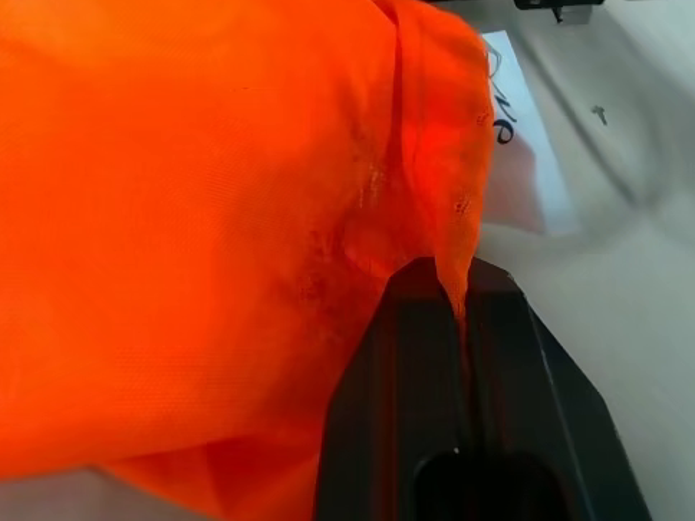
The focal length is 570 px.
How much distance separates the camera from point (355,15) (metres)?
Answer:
Around 0.108 m
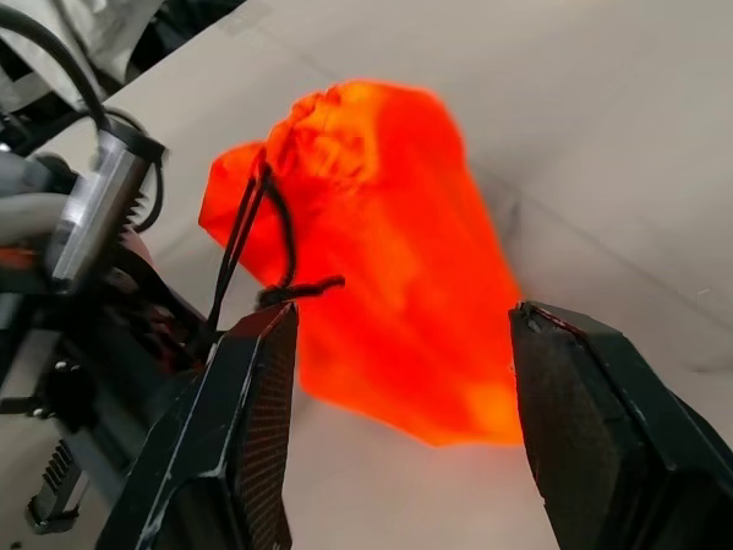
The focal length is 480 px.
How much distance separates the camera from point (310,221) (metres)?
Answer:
Around 0.171 m
